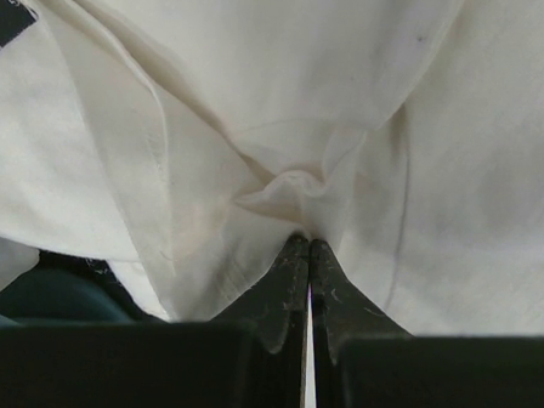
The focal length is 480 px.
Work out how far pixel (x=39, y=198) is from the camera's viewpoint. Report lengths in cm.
19.1 cm
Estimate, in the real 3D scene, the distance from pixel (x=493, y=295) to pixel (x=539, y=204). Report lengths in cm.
3.7 cm
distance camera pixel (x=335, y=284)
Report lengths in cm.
10.6 cm
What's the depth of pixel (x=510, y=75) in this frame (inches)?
3.5 in
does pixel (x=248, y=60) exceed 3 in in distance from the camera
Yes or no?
yes
